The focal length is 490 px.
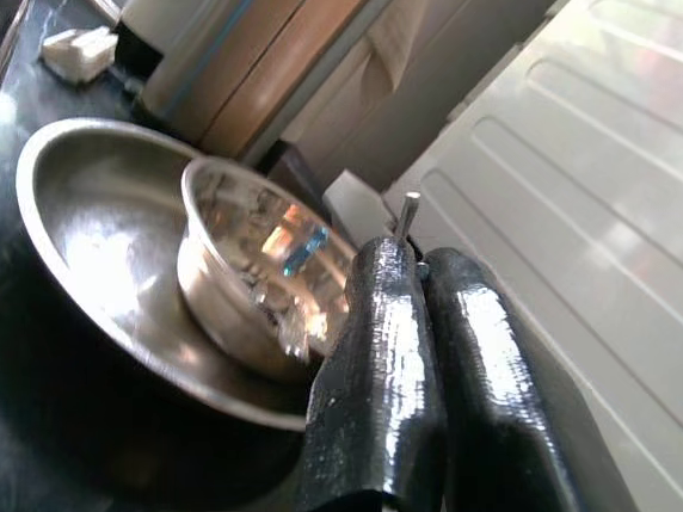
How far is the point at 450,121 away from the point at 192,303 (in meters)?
0.47

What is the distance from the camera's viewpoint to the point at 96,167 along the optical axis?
0.783 ft

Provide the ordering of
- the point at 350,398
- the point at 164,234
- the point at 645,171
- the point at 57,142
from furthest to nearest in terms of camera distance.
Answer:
the point at 645,171 → the point at 164,234 → the point at 57,142 → the point at 350,398

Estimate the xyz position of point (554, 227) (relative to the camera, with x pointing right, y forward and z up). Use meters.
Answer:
(0.205, 0.456, 0.028)

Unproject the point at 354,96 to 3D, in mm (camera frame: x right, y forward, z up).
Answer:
(15, 569, 192)

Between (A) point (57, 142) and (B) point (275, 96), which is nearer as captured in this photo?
(A) point (57, 142)

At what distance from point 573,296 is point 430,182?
0.22 metres

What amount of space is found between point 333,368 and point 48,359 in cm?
13.8

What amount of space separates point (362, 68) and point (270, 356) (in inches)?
16.77

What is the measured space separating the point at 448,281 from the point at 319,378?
0.093ft

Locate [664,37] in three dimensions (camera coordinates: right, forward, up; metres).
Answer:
(0.311, 0.451, 0.211)

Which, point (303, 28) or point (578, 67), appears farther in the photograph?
point (578, 67)

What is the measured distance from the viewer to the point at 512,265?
1.542 ft

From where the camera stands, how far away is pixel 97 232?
0.742ft

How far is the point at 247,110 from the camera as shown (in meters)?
0.40

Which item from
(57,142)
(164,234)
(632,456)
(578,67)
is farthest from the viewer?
(578,67)

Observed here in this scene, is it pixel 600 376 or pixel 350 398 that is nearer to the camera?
pixel 350 398

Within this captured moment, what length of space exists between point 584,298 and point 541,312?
1.51 inches

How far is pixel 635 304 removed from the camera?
39.2cm

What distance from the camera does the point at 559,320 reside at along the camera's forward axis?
0.42 m

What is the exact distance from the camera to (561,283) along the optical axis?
0.43 m

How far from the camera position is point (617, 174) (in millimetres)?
437

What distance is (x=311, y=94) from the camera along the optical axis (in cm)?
40.7
